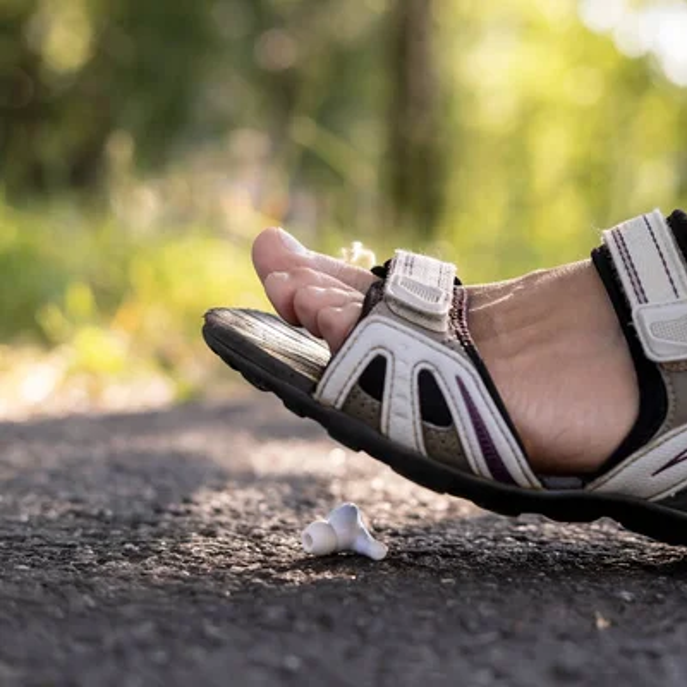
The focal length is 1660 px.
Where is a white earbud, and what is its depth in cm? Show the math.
Location: (342, 535)
Opposite edges: (304, 531), (385, 547)
Span in the image = √((385 - 304)² + (547 - 531)²) = 83 px
Real span ≈ 2.9 cm
Distance = focal length · real span / span in the image = 1660 · 2.9 / 83 = 58.0 cm
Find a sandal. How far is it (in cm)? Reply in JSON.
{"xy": [686, 438], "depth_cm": 55.1}
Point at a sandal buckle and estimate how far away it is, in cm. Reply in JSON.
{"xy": [675, 332], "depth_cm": 55.5}
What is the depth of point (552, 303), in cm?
58.7
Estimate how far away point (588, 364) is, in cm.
56.5
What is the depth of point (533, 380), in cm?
56.1
